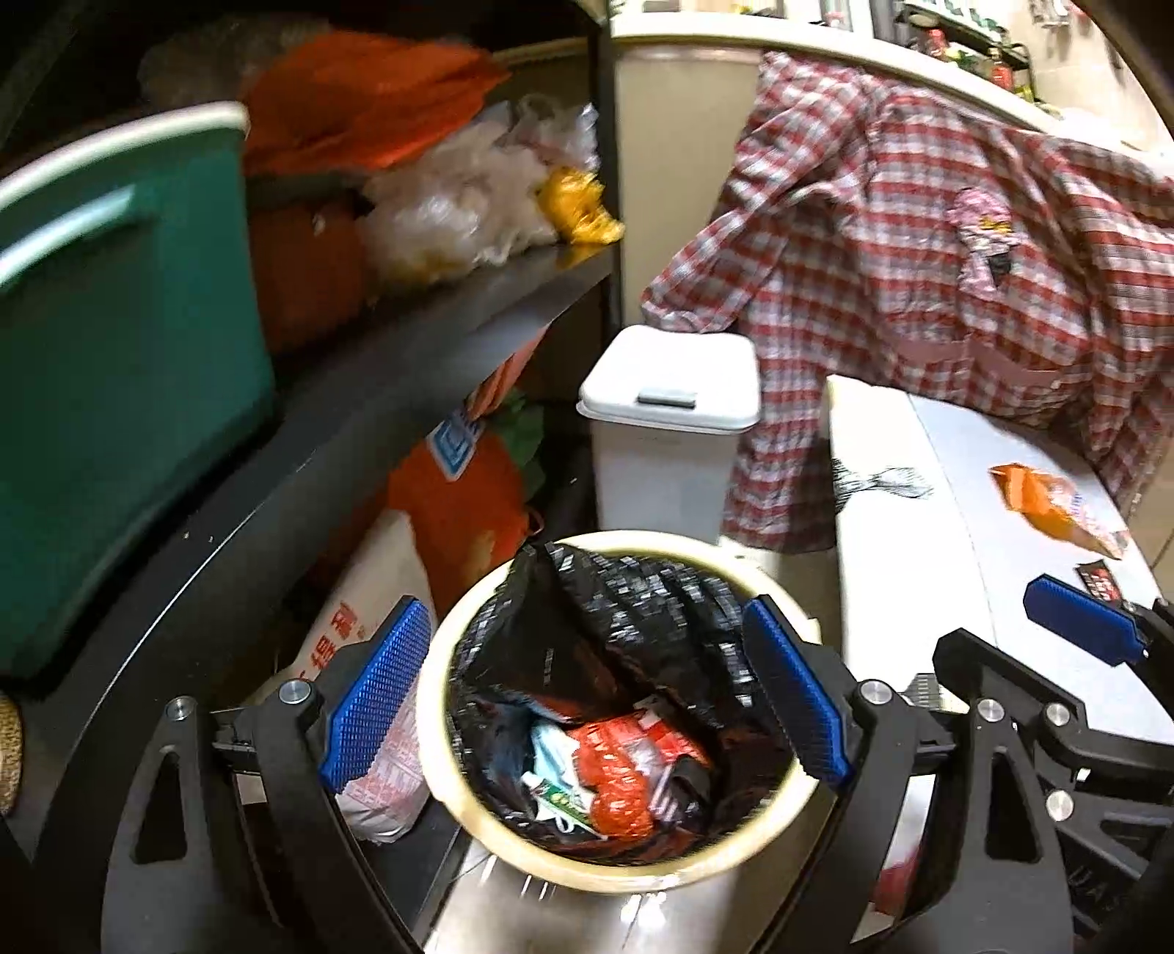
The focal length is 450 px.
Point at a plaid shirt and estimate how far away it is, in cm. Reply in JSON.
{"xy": [894, 236], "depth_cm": 44.1}
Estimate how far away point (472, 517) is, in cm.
44.0
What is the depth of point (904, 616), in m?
0.26
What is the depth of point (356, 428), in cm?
19.1
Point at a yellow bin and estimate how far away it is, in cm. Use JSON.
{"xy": [764, 826], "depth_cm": 18.5}
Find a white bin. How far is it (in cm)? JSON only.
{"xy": [670, 402], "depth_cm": 45.0}
